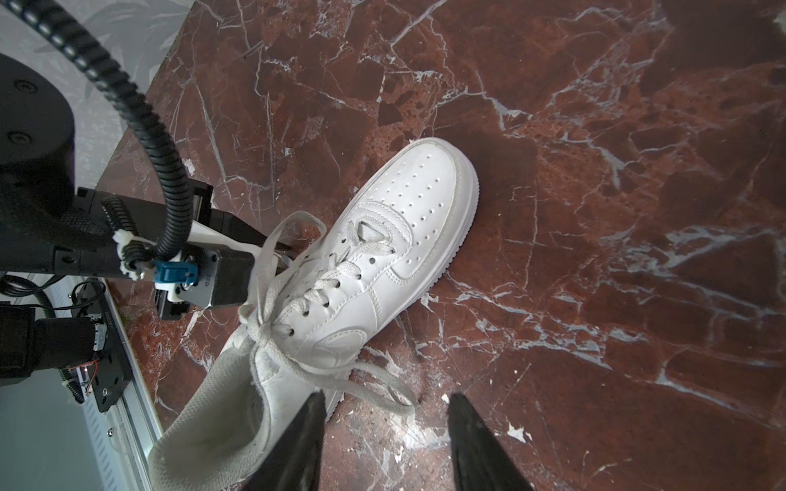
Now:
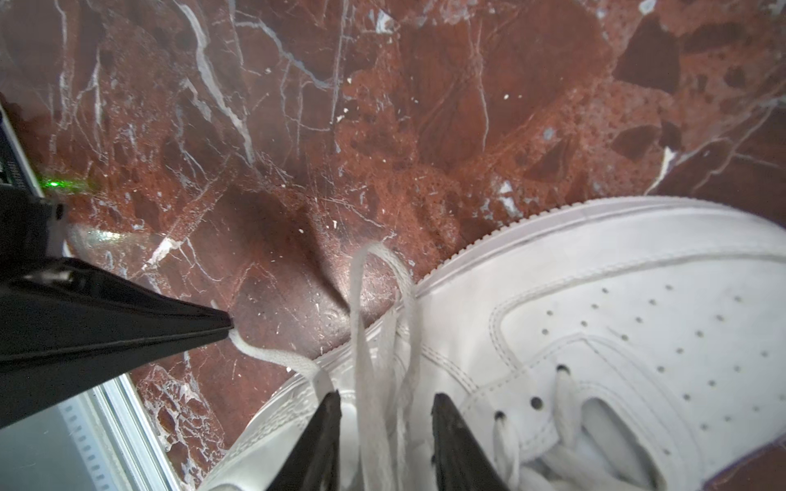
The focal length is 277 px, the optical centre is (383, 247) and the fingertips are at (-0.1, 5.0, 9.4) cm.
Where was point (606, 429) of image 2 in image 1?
[369, 232]
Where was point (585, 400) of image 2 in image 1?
[357, 225]
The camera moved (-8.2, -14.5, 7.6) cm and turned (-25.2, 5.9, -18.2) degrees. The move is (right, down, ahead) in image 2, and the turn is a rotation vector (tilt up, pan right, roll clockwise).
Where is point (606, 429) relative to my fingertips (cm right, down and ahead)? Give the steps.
Same point in image 1: (369, 232)
Lens distortion: small
With the camera's turn undone = (369, 232) rotated by (25.2, -5.9, 18.2) degrees = (364, 90)
Shift in y = 90 - 429 = -339 px
Pixels from centre = 90 - 247 = -157 px
Depth = (focal length * move down - pixels from centre * move ahead) / shift = (277 * (-14.5) - (-157) * 7.6) / (-339) = (-4016.5 - (-1193.2)) / (-339) = -2823.3 / (-339) = 8.3 cm
Right of the camera: about 6.8 cm
Down from the camera: about 5.1 cm
From the fingertips = (right, down, depth) - fingertips = (6.8, 5.1, 8.3) - (-0.1, 5.0, 9.4) = (6.9, 0.1, -1.1) cm
Is that point where the fingertips would close? no
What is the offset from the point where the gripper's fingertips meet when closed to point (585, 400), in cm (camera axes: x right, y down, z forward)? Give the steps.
Same point in image 1: (357, 225)
Lens distortion: small
With the camera's turn undone = (357, 225) rotated by (25.2, -5.9, 18.2) degrees = (353, 76)
Shift in y = 76 - 400 = -324 px
Pixels from centre = 76 - 247 = -171 px
Depth = (focal length * move down - pixels from centre * move ahead) / shift = (277 * (-14.5) - (-171) * 7.6) / (-324) = (-4016.5 - (-1299.6)) / (-324) = -2716.9 / (-324) = 8.4 cm
Right of the camera: about 6.1 cm
Down from the camera: about 4.4 cm
From the fingertips = (right, down, depth) - fingertips = (6.1, 4.4, 8.4) - (-0.1, 5.0, 9.4) = (6.2, -0.6, -1.0) cm
Is that point where the fingertips would close? no
